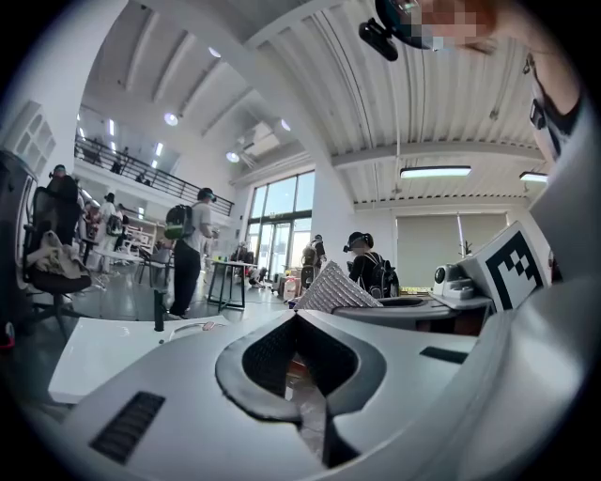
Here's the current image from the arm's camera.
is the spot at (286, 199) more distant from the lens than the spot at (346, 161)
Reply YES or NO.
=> YES
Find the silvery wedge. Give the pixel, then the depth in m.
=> (334, 289), 0.14 m
